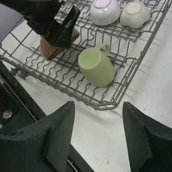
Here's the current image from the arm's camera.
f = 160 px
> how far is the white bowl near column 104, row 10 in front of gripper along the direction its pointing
0.424 m
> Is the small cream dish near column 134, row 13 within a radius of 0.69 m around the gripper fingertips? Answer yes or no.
Yes
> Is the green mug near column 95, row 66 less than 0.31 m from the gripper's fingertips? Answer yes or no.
Yes
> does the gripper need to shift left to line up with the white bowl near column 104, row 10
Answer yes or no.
No
